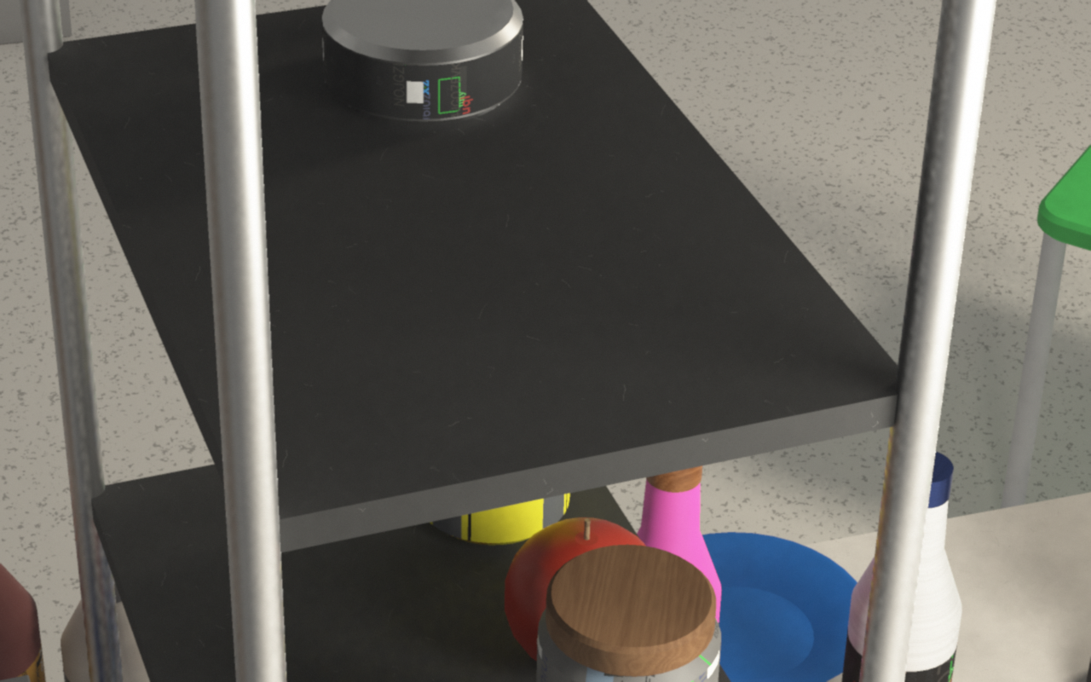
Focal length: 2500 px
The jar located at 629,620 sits 3 feet from the camera.
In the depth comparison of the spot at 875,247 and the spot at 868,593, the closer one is the spot at 868,593.
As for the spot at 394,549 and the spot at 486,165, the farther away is the spot at 394,549.
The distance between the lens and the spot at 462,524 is 4 feet.
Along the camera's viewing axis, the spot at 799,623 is 5 feet out.
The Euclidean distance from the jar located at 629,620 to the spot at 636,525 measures 7 feet.
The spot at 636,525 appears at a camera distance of 10 feet.
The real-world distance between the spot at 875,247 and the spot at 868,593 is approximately 8 feet.
